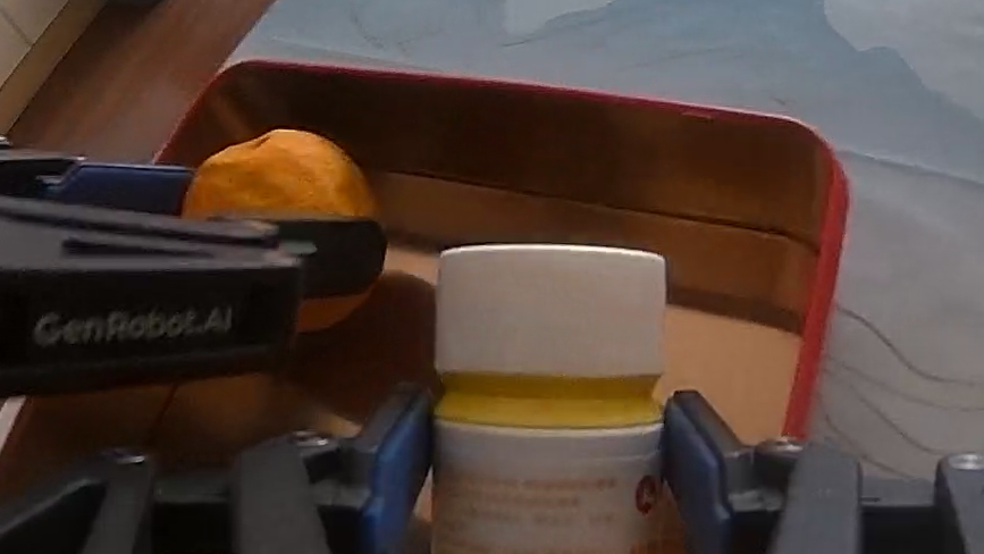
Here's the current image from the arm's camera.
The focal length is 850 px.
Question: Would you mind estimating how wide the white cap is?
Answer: A grasp on the white cap requires a jaw opening of about 1.9 centimetres.

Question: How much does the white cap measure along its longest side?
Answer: The real-world length of the white cap comes to approximately 3.6 centimetres.

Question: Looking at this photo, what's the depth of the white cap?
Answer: The white cap sits 12.6 centimetres from the camera.

